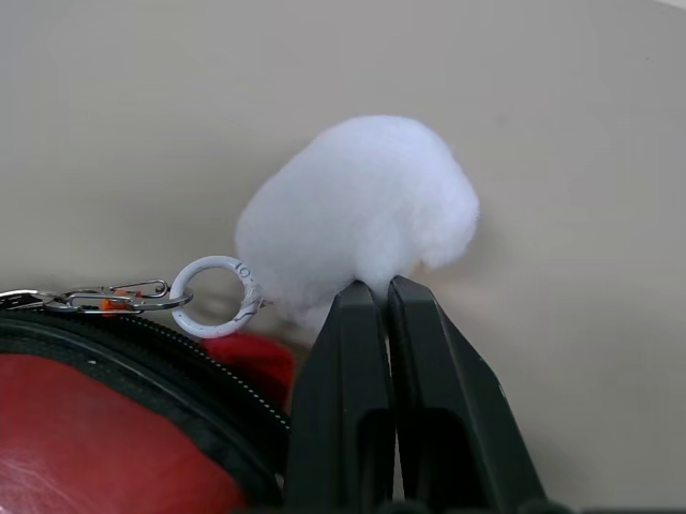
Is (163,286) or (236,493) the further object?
(163,286)

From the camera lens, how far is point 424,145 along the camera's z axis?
10.1 centimetres

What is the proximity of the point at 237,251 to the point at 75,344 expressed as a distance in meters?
0.043

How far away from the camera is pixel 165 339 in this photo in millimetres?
100

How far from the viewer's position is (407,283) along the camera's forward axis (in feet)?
0.267

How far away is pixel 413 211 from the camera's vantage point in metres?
0.094

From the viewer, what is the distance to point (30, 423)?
9.2 cm

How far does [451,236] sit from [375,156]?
2.5 centimetres

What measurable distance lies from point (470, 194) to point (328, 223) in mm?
35

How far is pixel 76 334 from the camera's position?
99mm

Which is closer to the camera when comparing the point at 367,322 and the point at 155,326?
the point at 367,322

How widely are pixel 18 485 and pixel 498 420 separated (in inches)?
3.74

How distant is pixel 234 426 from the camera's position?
0.088 metres

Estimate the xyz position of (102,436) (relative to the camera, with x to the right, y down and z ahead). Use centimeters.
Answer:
(-5.0, 3.9, 9.1)

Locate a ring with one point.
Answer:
(212,297)

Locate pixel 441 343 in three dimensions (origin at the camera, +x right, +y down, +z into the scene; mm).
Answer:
(17, 14, 68)

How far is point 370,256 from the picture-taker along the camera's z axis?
0.289 ft

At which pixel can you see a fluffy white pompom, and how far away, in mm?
(359, 209), 94 mm
